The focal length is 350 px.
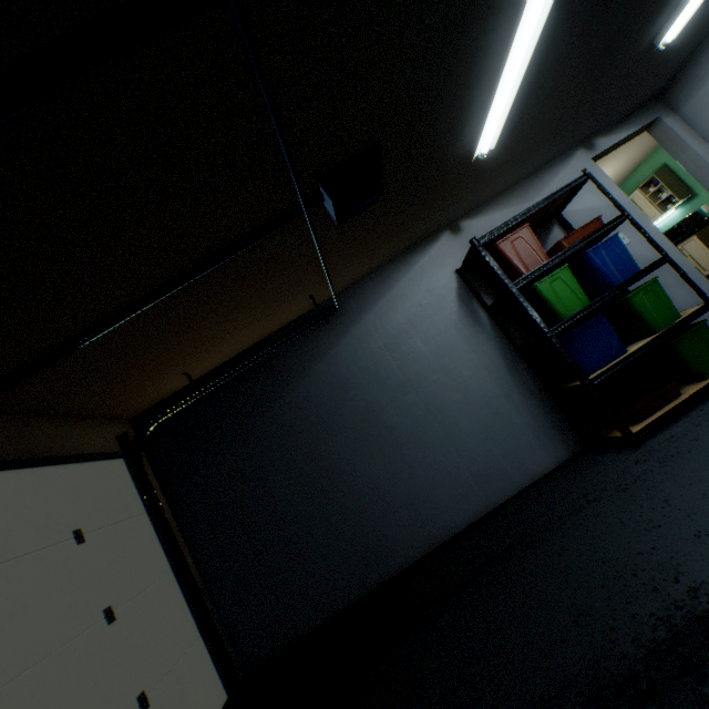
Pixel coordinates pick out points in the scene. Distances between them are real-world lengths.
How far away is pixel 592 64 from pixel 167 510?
501 cm

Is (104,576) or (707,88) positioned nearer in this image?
(104,576)

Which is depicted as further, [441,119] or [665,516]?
[441,119]

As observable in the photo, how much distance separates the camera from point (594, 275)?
296 cm

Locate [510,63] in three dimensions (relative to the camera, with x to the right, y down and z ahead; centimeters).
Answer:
(89, -167, 203)

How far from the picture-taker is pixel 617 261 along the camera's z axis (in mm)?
2895

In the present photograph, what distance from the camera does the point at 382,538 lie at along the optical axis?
10.2ft

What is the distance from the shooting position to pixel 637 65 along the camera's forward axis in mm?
3008

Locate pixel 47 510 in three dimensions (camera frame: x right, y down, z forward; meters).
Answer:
(-1.90, 0.96, 2.20)

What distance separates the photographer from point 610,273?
2.87m

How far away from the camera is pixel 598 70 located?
2.73 meters

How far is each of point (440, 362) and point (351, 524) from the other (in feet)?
5.52

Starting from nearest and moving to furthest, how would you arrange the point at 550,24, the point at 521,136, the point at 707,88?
the point at 550,24, the point at 521,136, the point at 707,88

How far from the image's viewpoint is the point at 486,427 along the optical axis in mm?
3246

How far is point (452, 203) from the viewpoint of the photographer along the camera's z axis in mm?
3312

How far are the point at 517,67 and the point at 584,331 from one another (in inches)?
74.7

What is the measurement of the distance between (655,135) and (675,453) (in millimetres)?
3742

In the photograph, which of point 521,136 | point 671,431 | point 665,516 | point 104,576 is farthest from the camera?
point 521,136

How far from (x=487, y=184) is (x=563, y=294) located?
1.32 m

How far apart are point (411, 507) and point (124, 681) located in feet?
7.21

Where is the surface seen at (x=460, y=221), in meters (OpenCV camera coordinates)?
(1.10, -1.39, 3.70)

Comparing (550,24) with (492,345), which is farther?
(492,345)

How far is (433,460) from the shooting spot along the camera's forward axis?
10.6 ft
